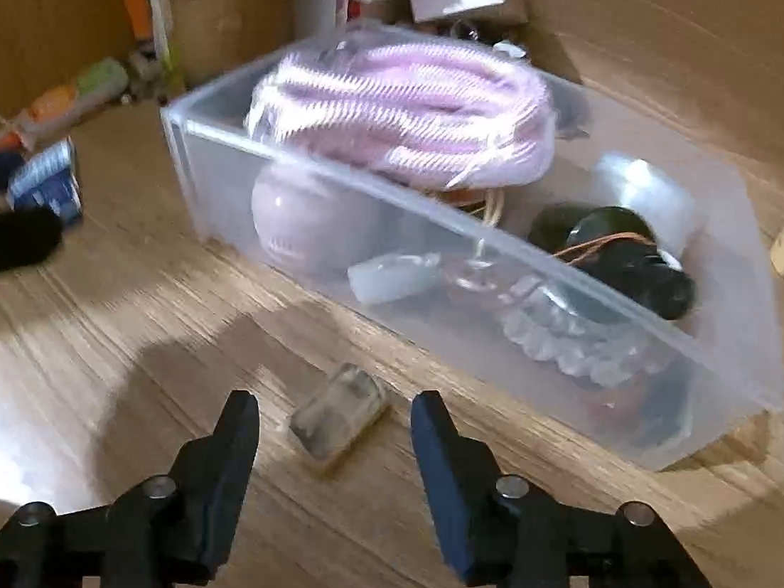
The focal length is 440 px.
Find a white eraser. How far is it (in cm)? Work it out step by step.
Pixel: (339, 417)
Edges: (303, 448), (375, 376)
Span in the image = √((375 - 303)² + (448 - 376)²) = 102 px
Actual span ≈ 3.9 cm
Distance from the camera = focal length · actual span / span in the image = 440 · 3.9 / 102 = 16.8 cm
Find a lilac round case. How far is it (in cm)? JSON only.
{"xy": [296, 211], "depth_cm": 16.4}
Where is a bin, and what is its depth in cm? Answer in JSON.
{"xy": [481, 243], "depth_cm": 11.9}
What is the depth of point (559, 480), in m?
0.141
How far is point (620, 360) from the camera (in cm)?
11.5
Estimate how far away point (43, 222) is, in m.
0.097
